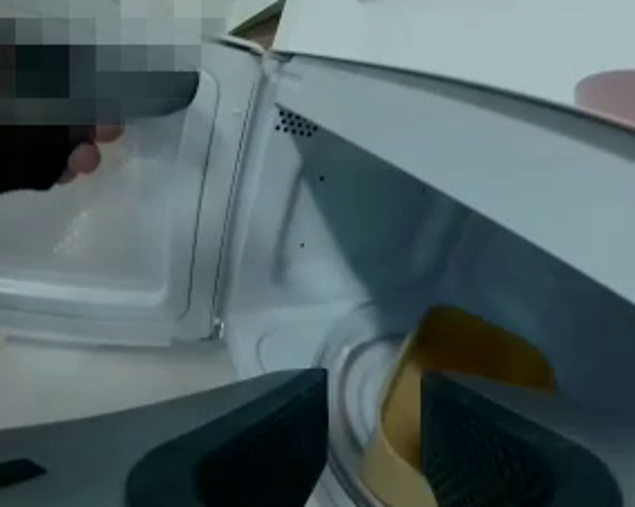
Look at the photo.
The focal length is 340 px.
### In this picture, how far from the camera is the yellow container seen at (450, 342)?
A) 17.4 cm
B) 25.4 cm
B

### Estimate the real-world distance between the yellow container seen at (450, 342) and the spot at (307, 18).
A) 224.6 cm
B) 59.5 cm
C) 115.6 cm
C

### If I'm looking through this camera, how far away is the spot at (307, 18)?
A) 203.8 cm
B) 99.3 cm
B

